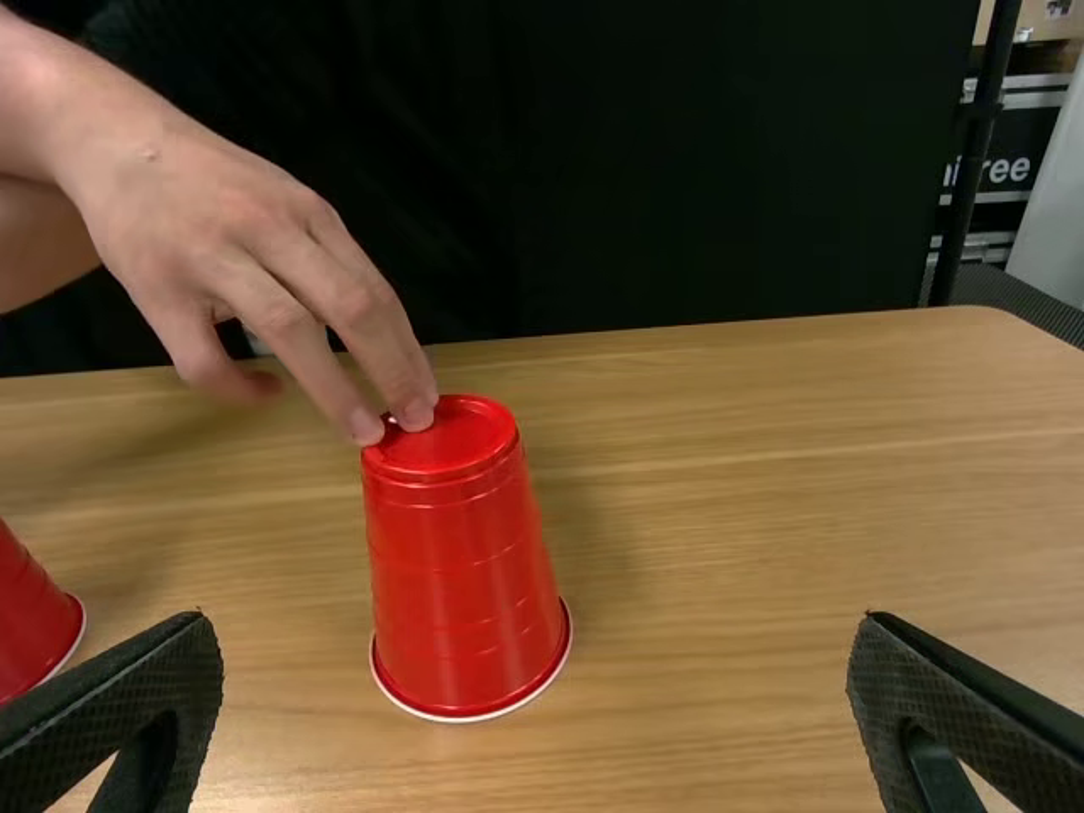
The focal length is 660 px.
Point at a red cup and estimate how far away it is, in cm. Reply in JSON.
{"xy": [471, 639], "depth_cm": 26.2}
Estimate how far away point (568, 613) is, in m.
0.33
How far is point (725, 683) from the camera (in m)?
0.28
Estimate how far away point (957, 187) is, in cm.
103.1
